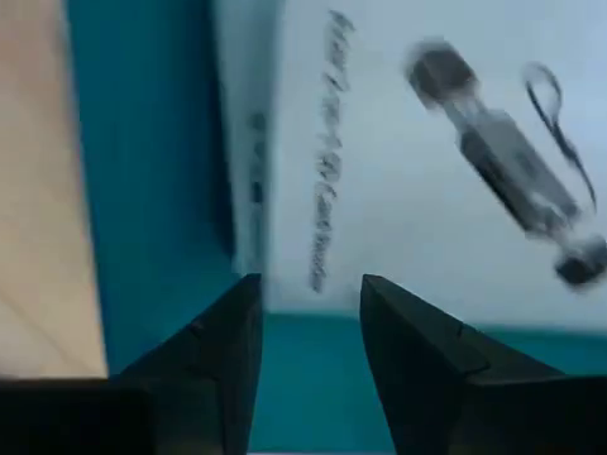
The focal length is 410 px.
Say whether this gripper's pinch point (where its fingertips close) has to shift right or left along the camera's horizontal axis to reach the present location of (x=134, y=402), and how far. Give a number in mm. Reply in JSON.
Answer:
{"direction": "left", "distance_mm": 19}

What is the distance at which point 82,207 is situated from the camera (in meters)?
0.134

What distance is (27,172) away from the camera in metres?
0.130

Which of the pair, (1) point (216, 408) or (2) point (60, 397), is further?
(1) point (216, 408)

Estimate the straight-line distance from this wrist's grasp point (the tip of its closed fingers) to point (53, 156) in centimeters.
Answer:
9.7

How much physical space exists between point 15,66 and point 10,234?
56 mm

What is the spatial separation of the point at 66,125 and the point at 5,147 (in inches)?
0.87

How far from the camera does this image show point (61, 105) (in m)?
0.124

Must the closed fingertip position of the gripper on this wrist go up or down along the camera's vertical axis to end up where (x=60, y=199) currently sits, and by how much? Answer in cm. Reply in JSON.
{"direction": "up", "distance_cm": 2.8}

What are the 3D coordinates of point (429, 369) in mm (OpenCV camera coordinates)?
(21, 24, 71)

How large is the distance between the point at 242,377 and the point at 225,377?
0.013 metres

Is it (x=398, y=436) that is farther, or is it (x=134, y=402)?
(x=398, y=436)

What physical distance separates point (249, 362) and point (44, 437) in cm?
4.9

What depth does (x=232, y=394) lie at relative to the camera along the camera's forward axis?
0.066m

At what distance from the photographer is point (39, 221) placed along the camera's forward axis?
0.443 ft

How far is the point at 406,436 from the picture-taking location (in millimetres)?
80

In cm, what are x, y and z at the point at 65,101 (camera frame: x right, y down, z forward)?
(-7.4, -3.9, 12.3)

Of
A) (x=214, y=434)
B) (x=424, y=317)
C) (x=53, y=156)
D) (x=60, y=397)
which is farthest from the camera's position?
(x=53, y=156)

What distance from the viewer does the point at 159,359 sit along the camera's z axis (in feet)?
0.201

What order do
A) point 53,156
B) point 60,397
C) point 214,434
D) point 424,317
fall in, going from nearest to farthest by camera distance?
point 60,397 < point 214,434 < point 424,317 < point 53,156

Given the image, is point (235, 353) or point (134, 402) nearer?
point (134, 402)

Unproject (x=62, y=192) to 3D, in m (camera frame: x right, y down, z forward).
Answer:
(-0.080, -0.012, 0.132)

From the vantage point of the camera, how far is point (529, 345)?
0.149m

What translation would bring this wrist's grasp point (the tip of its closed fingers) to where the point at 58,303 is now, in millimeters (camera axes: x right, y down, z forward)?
(-94, 9, 35)

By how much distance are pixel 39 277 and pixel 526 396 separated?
152 mm

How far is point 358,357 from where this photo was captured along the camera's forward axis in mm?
140
